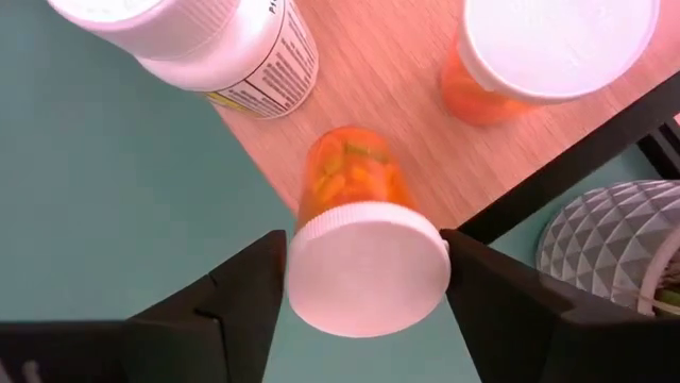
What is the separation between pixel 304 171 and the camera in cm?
15.0

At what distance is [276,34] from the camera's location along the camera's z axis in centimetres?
10.5

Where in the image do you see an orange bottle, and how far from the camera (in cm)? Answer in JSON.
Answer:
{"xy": [356, 186], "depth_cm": 10.8}

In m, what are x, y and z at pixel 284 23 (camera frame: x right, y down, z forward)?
(-0.017, -0.052, 0.107)

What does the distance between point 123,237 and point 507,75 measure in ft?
1.200

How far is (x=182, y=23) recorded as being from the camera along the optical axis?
0.253 ft

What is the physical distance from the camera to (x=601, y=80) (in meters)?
0.084

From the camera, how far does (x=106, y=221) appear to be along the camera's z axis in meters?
0.342

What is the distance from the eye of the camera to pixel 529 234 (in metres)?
0.288

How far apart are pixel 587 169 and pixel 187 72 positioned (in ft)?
0.431

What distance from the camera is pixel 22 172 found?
354 millimetres

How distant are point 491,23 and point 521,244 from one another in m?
0.247

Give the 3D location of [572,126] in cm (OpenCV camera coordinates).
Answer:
(10.0, -2.8, 14.7)

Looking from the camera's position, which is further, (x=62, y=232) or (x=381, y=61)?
(x=62, y=232)

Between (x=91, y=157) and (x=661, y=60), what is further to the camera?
(x=91, y=157)

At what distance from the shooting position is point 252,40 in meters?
0.097

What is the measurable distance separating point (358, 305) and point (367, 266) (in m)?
0.014

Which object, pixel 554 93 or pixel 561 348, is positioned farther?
pixel 554 93
